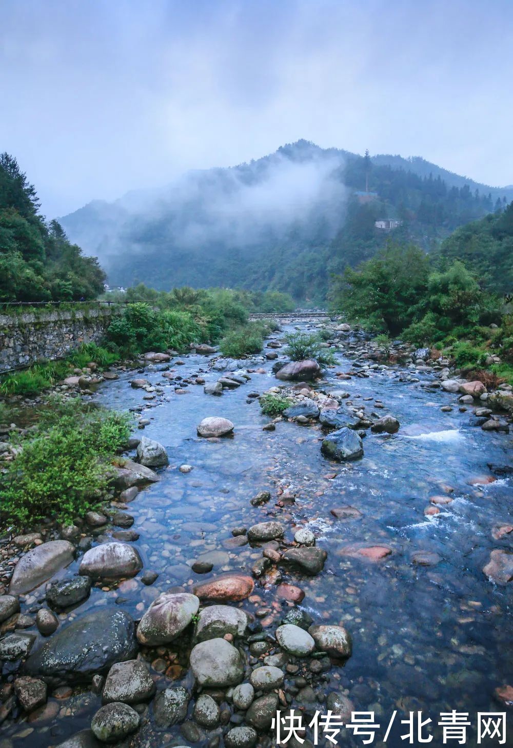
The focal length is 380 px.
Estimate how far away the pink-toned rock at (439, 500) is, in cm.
544.1
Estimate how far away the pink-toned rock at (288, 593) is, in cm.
378.1
